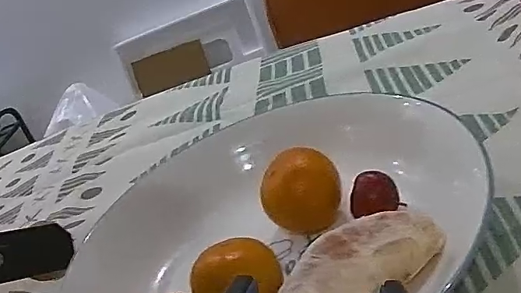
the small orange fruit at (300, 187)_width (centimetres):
3.9
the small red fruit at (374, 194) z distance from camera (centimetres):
26.6
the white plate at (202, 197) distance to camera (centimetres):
32.7
